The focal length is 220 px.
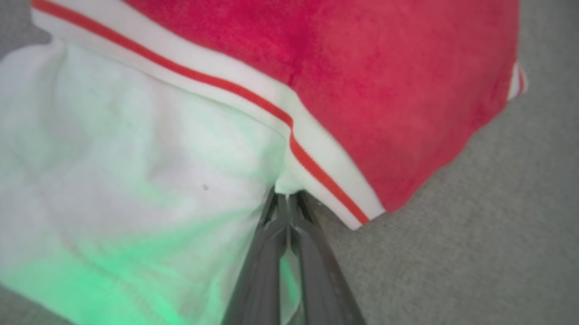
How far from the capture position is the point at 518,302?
0.290ft
